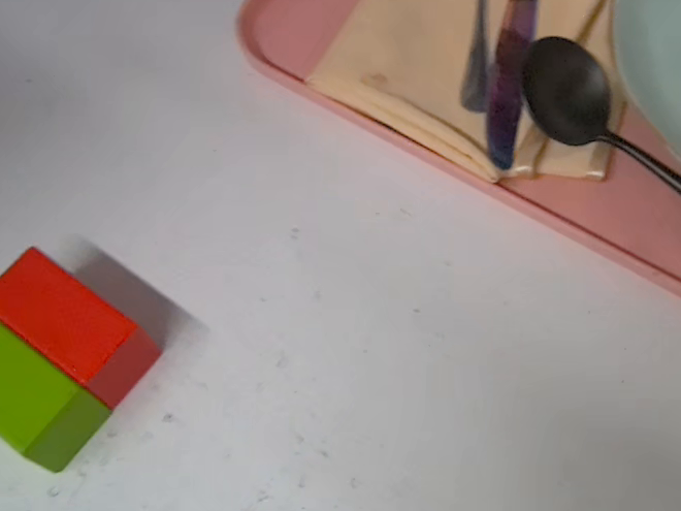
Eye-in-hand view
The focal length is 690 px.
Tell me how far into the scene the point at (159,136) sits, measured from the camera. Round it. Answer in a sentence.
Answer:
By my estimate, the point at (159,136) is 37 centimeters from the camera.
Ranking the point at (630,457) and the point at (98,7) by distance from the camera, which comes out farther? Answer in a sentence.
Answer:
Checking the point at (630,457) against the point at (98,7), the farther from the camera turns out to be the point at (98,7).
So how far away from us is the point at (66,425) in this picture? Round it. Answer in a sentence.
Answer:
In this image, the depth of the point at (66,425) is roughly 28 centimeters.
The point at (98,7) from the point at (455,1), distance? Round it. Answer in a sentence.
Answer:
A string stretched from the point at (98,7) to the point at (455,1) would measure 19 centimeters.
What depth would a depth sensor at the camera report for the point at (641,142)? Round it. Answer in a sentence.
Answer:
Measured from the camera, the point at (641,142) is 34 centimeters away.
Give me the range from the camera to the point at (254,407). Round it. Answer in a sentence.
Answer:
Relative to the camera, the point at (254,407) sits at a depth of 30 centimeters.
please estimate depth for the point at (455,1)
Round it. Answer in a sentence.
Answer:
The point at (455,1) appears at a camera distance of 39 centimeters.
